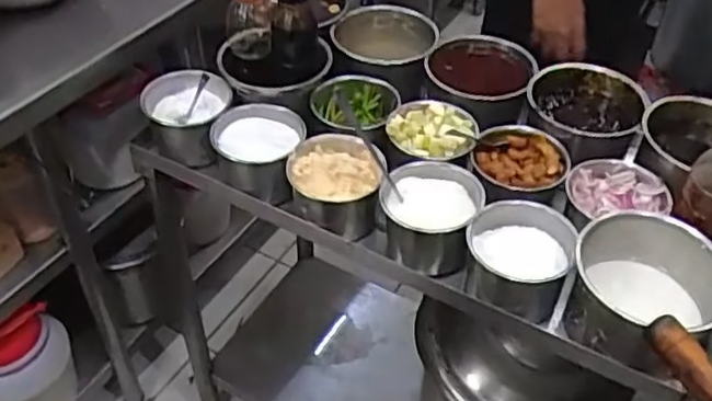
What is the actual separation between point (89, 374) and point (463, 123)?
0.910 metres

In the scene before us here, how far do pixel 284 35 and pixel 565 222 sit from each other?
19.72 inches

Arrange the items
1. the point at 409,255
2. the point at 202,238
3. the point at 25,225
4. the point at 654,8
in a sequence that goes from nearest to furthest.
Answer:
the point at 409,255 → the point at 25,225 → the point at 202,238 → the point at 654,8

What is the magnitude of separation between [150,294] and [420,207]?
71.9cm

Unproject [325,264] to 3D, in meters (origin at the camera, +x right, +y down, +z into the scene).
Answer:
(-0.071, 0.151, 1.656)

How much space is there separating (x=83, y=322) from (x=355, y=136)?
2.352 ft

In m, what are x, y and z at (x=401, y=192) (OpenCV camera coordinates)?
(0.057, -0.010, 0.876)

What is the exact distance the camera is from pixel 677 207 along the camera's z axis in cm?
80.4

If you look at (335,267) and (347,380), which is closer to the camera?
(347,380)

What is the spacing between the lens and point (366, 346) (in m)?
1.482

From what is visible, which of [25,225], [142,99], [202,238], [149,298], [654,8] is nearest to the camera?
[142,99]

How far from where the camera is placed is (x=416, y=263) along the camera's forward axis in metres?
0.858

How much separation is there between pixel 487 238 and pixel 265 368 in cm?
73.9

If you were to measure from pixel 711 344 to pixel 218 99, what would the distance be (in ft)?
2.328

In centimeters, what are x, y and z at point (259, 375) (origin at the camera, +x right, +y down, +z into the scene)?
(-19.2, 34.6, 139.7)

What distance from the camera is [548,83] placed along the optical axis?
100.6 cm

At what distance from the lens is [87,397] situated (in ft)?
5.099

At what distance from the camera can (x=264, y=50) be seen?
105.1 centimetres

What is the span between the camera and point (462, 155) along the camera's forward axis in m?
0.902

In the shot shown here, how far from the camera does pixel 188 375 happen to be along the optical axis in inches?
62.16

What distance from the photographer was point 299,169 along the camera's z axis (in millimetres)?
897

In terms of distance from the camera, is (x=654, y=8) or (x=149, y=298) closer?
(x=149, y=298)

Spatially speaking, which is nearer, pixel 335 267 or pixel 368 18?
pixel 368 18
